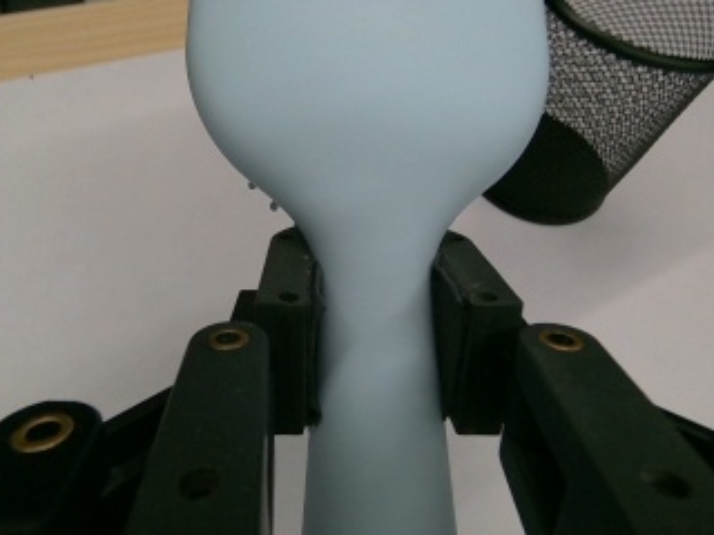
Query: Looking at this photo, what's the depth of the point at (462, 384) (cm)? Leave out the unit.
Result: 8.2
Query: Between the point at (291, 253) and the point at (462, 384), what's the distance (cm)? Leave out the unit.
Result: 4.0
Query: Could you estimate how far the point at (393, 308) is from the camera (cm)? Leave out the unit.
Result: 9.1
Query: Give me the depth of the point at (329, 56). I need it in cm. Leave out the unit.
Result: 7.6
Query: Compute the norm of the vector from the point at (288, 395) to the point at (480, 498). I need it in cm. Leave out the unit.
Result: 13.2
Query: How far from the camera would you say the point at (219, 90) is (cm)? Leave out the unit.
Result: 7.8
